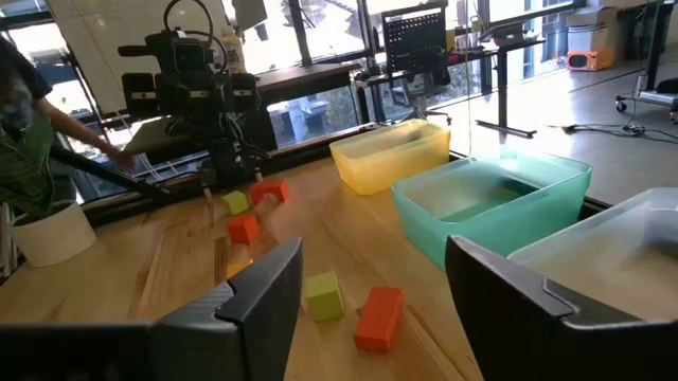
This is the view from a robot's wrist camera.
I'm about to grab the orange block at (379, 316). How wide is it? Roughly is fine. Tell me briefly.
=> It measures about 0.03 metres.
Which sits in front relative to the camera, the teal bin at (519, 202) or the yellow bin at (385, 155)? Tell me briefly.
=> It looks like the teal bin is nearer.
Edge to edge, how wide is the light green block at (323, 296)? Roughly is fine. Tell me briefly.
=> I'd estimate 0.03 metres.
